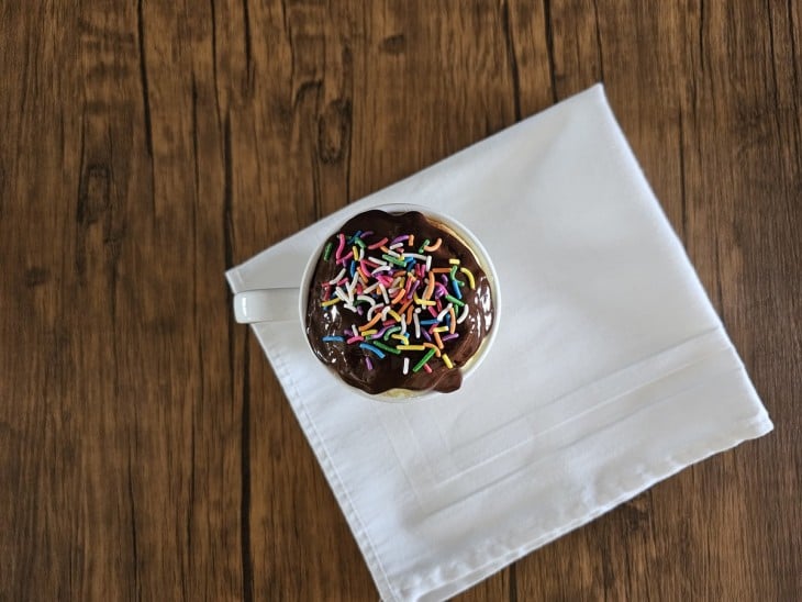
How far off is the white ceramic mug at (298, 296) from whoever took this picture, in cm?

51.4

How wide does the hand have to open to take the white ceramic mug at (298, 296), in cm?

8.5

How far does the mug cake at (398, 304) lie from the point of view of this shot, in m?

0.480

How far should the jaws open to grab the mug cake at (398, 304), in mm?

80

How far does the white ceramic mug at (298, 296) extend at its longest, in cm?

12.0

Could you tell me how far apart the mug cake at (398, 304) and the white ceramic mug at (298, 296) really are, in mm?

57

